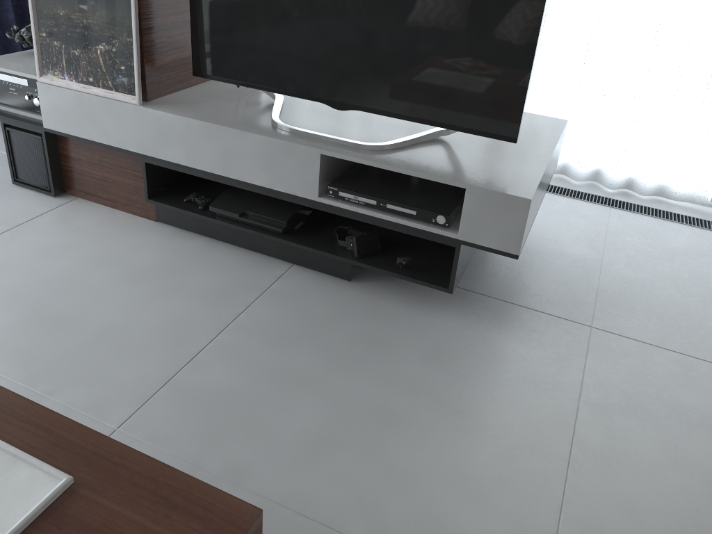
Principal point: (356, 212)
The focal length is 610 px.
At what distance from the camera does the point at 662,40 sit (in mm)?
2795

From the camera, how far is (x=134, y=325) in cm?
191

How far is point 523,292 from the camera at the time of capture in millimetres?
2243

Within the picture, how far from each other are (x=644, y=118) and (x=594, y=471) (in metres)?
1.99

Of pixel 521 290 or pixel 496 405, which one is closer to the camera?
pixel 496 405

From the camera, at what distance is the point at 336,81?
82.3 inches

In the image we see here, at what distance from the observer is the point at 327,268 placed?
87.7 inches

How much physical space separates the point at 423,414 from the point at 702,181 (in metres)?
2.11

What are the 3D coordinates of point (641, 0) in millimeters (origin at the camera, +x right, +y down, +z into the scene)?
(1302, -966, 2801)

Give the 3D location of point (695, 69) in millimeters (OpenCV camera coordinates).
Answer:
(1566, -656, 2831)

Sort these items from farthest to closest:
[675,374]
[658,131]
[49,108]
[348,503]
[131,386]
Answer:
[658,131]
[49,108]
[675,374]
[131,386]
[348,503]

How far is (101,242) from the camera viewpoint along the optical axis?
91.7 inches

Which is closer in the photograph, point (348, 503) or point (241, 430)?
point (348, 503)

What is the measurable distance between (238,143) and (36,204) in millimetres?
1047

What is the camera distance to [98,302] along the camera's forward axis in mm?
1998

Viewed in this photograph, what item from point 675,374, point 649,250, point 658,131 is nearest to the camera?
point 675,374

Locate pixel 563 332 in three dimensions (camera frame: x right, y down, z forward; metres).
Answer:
(0.69, 0.40, 2.04)

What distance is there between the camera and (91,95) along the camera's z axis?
230 centimetres

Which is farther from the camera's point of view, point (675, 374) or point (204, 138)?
point (204, 138)

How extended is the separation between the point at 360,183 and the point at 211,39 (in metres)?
0.78

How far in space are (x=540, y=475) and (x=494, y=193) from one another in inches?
29.9

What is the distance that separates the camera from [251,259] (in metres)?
2.30

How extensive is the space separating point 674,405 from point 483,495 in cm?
70
